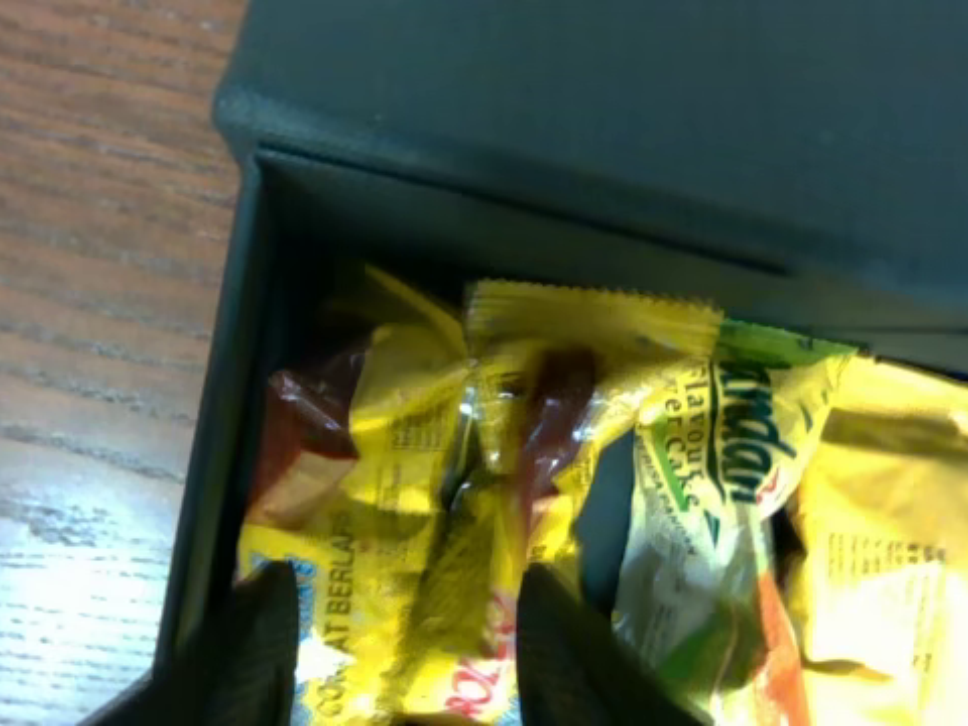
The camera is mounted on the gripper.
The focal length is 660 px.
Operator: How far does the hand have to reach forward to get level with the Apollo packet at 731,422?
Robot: 4.7 centimetres
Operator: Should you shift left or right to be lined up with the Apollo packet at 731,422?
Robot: Right
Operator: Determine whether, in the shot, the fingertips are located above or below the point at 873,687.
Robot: Above
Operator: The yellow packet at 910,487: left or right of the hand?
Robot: Right
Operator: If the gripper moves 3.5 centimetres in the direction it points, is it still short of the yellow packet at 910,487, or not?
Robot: Yes
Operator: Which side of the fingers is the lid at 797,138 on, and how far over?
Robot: Right 5.8 centimetres
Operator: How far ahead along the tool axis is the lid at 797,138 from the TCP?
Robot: 2.7 centimetres
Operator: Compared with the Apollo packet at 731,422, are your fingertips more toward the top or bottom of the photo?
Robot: Bottom
